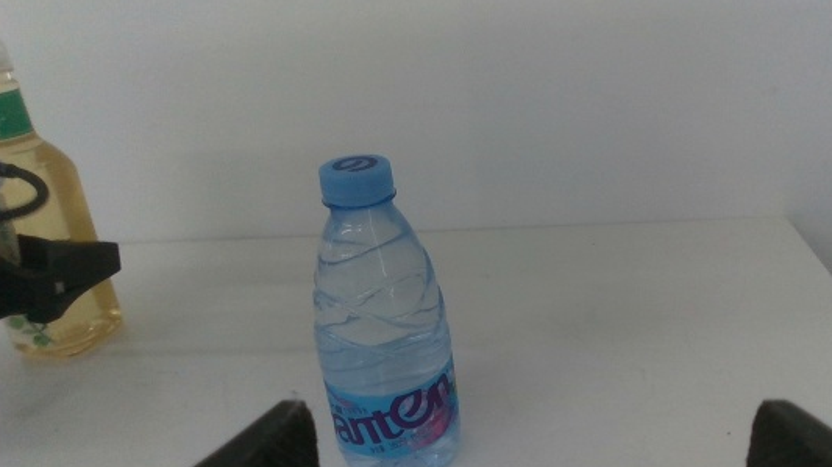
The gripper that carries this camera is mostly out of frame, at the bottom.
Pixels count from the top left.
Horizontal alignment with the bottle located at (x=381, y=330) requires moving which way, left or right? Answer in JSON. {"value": "left"}
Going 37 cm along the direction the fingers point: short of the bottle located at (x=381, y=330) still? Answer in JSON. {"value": false}
